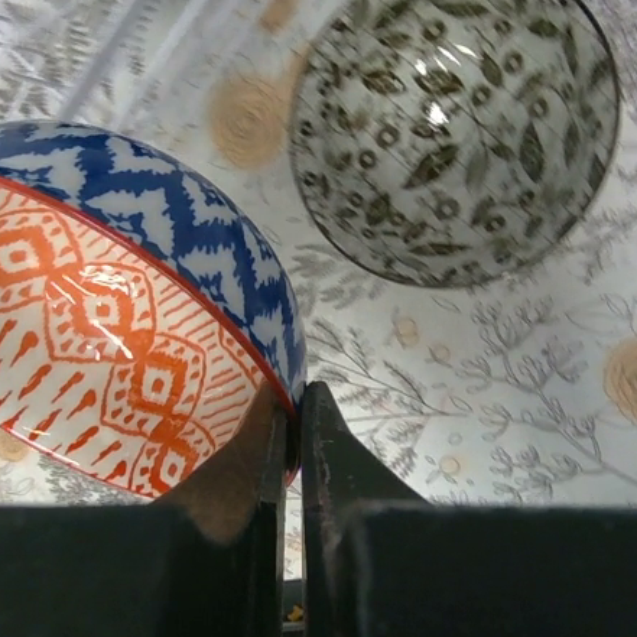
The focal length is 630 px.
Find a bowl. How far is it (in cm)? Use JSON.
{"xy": [457, 117], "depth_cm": 26.6}
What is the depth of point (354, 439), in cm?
10.5
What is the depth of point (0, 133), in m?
0.114
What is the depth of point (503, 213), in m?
0.256
